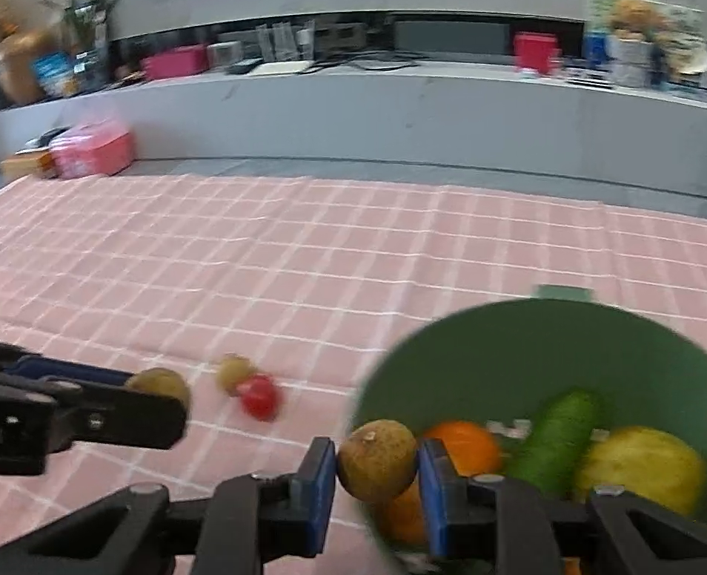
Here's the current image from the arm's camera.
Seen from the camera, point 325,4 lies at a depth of 74 inches.
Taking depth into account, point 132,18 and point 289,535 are 101 inches apart.
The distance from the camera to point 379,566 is 10 inches.
